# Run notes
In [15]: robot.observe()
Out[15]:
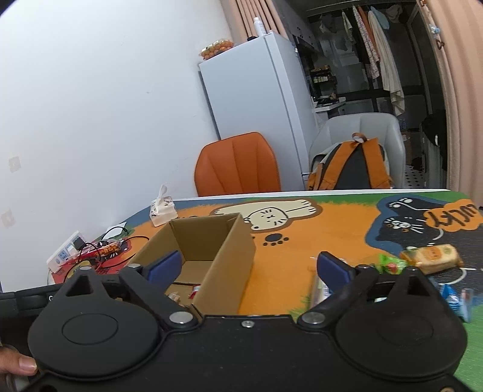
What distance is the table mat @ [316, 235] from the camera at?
16.9 in
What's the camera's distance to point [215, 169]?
50.6 in
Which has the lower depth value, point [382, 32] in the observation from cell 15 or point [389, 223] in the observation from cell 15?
Point [389, 223] in the observation from cell 15
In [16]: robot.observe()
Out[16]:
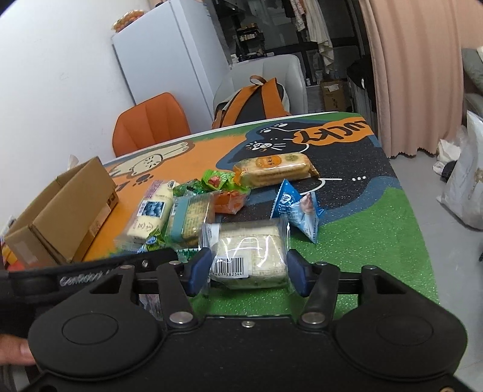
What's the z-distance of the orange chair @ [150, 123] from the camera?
46.1 in
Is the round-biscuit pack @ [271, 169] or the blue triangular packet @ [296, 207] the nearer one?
The blue triangular packet
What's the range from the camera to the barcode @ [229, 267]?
5.3 in
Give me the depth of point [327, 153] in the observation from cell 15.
37.3 in
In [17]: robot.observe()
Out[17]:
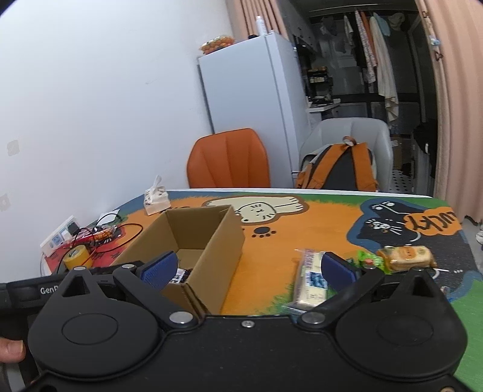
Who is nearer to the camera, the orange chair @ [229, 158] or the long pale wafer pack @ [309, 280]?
The long pale wafer pack
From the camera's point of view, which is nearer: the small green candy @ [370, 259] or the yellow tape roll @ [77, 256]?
The small green candy
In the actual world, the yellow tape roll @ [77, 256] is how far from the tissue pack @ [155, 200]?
13.1 in
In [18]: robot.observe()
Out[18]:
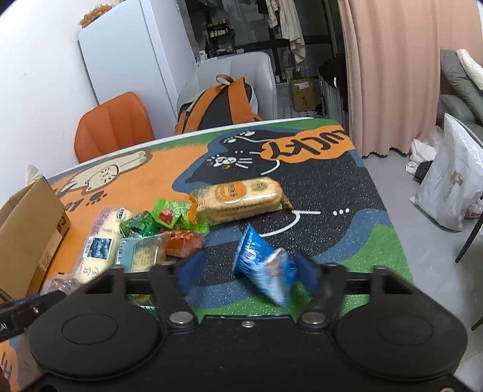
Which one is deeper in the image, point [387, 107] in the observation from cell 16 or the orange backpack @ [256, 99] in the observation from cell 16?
Point [387, 107] in the observation from cell 16
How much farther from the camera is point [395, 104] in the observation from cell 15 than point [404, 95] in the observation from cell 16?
32.4 in
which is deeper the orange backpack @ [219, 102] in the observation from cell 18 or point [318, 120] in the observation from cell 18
The orange backpack @ [219, 102] in the observation from cell 18
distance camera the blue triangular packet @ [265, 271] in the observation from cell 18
5.7 in
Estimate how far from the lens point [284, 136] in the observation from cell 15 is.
47.8 in
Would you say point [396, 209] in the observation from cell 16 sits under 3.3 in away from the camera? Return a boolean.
False
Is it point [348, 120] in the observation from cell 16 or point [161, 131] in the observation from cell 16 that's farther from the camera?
Point [161, 131] in the observation from cell 16
